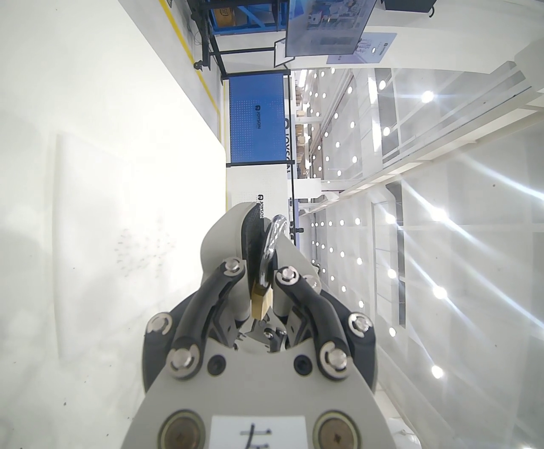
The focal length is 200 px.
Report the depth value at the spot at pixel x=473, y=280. 4.23 m
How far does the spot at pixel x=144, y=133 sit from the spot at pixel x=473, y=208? 6.15 m
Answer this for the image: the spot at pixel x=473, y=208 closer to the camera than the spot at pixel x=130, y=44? no
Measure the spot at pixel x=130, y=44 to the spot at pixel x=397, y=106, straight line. 6.67 m
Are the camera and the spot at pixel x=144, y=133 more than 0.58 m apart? no
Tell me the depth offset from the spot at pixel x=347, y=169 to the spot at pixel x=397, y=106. -2.12 m
